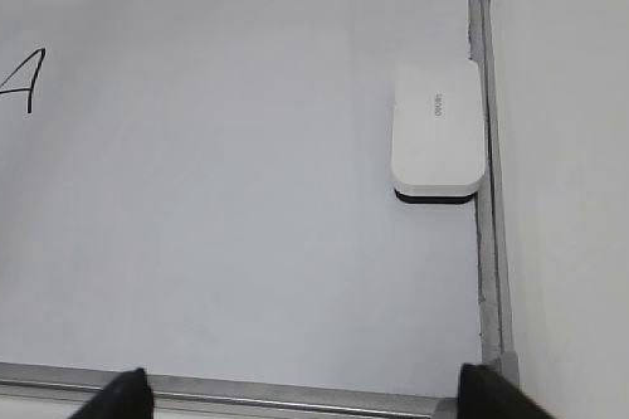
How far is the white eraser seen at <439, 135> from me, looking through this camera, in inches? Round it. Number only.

17

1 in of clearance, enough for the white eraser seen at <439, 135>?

No.

